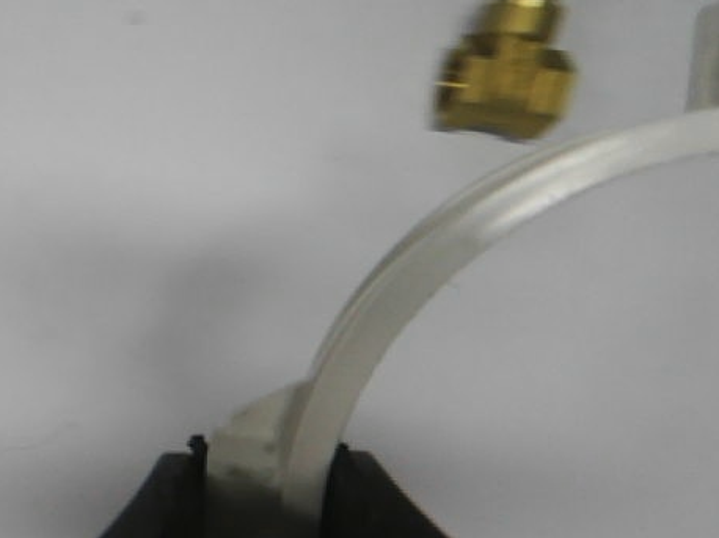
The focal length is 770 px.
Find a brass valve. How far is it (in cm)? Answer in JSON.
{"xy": [504, 85], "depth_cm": 23.1}
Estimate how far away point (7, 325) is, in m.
0.23
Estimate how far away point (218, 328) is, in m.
0.24
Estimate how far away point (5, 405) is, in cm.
23.4
